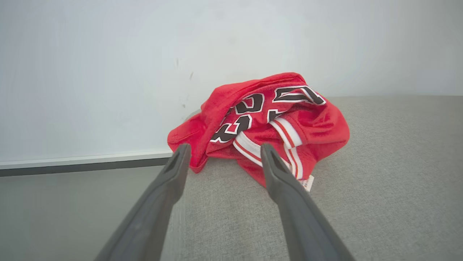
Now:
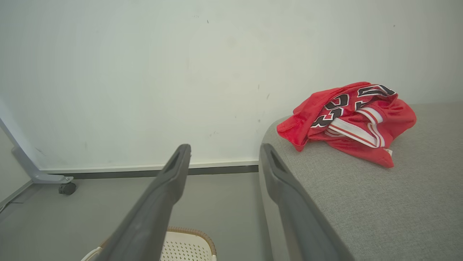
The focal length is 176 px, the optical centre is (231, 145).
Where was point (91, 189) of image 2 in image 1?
out of view
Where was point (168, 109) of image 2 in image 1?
[47, 88]
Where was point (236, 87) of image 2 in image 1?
[143, 59]
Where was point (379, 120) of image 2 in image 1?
[296, 143]
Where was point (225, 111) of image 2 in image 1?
[134, 93]
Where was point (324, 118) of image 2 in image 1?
[227, 129]
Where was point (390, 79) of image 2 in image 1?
[332, 65]
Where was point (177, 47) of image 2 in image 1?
out of view
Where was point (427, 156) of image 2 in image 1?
[355, 187]
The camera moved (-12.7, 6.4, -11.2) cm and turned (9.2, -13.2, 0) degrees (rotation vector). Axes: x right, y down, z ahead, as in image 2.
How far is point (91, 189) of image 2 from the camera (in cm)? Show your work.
Same point in image 1: out of view, so can't triangulate
Depth ≈ 80.4 cm
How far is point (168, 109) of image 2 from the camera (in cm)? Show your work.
Same point in image 1: (47, 88)
Lens distortion: too large to triangulate
Depth ≈ 66.1 cm
